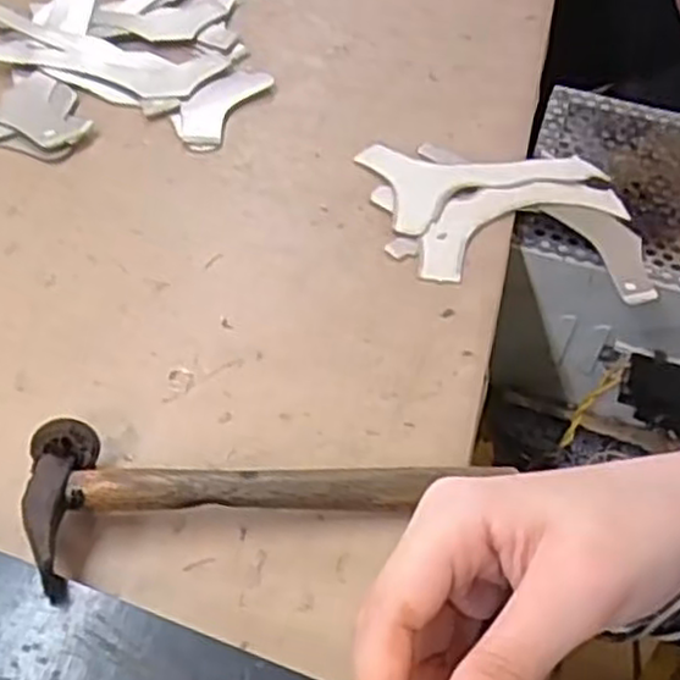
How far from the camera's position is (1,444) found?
44.2cm

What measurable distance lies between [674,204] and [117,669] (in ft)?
1.62

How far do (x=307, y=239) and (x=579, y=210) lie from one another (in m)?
0.19

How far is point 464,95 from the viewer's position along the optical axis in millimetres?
664

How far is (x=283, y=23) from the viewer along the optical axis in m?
0.71

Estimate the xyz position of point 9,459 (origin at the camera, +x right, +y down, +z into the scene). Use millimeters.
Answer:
(-169, 61, 436)

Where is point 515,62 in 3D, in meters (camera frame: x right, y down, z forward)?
(0.143, -0.225, 0.693)

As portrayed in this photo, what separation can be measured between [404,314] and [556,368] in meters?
0.20

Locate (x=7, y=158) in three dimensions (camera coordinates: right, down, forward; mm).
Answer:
(-228, -125, 584)

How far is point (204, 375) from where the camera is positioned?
476 millimetres

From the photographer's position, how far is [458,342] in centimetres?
50.4

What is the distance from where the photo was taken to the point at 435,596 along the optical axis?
0.764 ft

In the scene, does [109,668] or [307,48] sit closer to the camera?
[109,668]

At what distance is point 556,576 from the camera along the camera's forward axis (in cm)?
22.5

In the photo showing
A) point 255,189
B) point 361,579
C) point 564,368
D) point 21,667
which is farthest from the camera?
point 564,368

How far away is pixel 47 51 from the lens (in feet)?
2.12

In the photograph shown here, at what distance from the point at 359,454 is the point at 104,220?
0.774 ft

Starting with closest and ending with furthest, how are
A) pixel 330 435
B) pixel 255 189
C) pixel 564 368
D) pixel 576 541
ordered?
pixel 576 541 < pixel 330 435 < pixel 255 189 < pixel 564 368

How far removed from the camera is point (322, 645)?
382 mm

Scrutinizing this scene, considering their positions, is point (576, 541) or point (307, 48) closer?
point (576, 541)

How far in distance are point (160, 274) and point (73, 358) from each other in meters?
0.08

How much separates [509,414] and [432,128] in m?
0.23

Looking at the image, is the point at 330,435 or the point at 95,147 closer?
the point at 330,435
